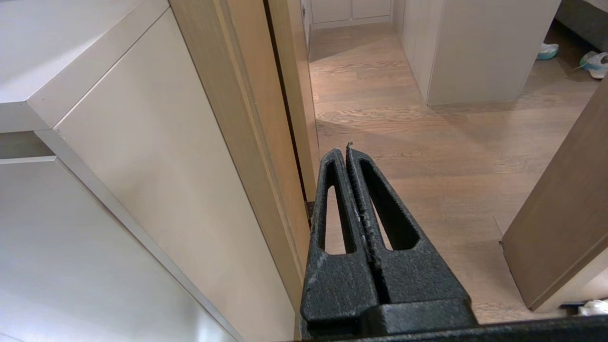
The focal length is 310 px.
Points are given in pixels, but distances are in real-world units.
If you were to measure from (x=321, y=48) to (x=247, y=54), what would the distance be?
6.034 ft

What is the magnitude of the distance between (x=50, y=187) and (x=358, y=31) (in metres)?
2.243

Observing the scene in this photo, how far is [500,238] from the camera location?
1032mm

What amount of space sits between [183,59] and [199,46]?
21 mm

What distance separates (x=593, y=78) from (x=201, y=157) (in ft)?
6.769

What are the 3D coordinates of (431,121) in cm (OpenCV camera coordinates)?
(60.0, -24.1, 145.2)

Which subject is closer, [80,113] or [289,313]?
[80,113]

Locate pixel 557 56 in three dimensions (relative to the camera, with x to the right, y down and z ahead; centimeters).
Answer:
(143.0, -65.6, 171.3)

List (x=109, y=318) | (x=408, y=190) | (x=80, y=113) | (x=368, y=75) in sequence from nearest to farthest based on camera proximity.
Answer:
1. (x=80, y=113)
2. (x=109, y=318)
3. (x=408, y=190)
4. (x=368, y=75)

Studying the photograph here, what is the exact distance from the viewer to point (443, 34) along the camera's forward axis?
1222mm

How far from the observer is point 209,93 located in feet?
1.090

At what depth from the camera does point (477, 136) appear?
1356 millimetres

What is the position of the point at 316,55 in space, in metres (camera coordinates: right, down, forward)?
(0.068, -0.756, 1.971)

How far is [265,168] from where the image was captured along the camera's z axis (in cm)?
42.1

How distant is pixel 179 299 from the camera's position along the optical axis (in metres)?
0.333

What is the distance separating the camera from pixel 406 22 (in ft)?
5.729

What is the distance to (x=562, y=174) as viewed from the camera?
67.2cm

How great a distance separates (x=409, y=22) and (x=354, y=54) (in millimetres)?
370

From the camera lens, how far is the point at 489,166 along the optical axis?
4.072 ft

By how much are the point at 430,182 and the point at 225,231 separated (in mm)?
1018

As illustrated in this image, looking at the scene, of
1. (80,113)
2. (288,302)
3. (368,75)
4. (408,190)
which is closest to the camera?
(80,113)

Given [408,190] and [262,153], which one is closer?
[262,153]
